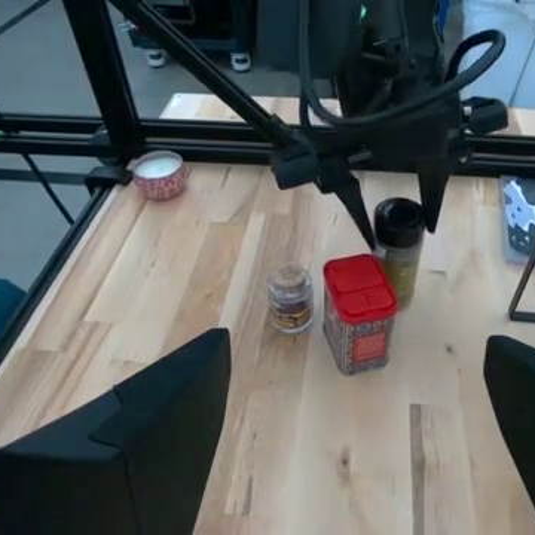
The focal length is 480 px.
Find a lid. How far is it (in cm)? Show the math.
Position in the image: (397, 216)
Edge pixels: (375, 222), (424, 222)
Size in the image = 424 - 375 = 49 px
Real size ~ 4.0 cm
Distance = focal length * real size / size in the image = 480 * 4.0 / 49 = 39.2 cm
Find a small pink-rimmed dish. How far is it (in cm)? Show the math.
Position in the image: (159, 171)
Edge pixels: (137, 187), (183, 164)
Size in the image = sqrt((183 - 137)**2 + (187 - 164)**2) = 51 px
Real size ~ 6.0 cm
Distance = focal length * real size / size in the image = 480 * 6.0 / 51 = 56.5 cm
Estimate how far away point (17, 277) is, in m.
1.50
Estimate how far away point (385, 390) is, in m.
0.41
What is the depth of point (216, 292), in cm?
48.9
